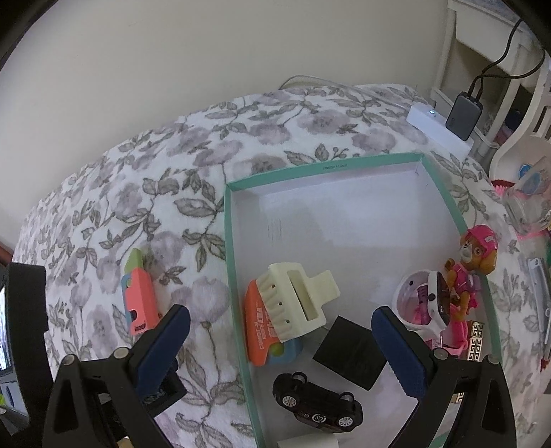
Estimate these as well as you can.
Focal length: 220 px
> please estimate depth for the point at (211, 124)
(A) 188 mm
(B) 325 mm
B
> Is it the case that the point at (181, 123) lies farther from the camera than the point at (189, 277)?
(A) No
(B) Yes
B
> how far apart the point at (164, 326) and the point at (420, 333)
(A) 156 mm
(B) 55 mm
(C) 261 mm
(D) 93 mm
A
> What depth would a depth sensor at the camera report for the point at (350, 294)?
(A) 172 mm
(B) 481 mm
(C) 288 mm
(D) 803 mm
A
> How much is the distance from the point at (189, 277) to the point at (181, 123)?
(A) 291 mm
(B) 670 mm
(C) 442 mm
(D) 1016 mm
A
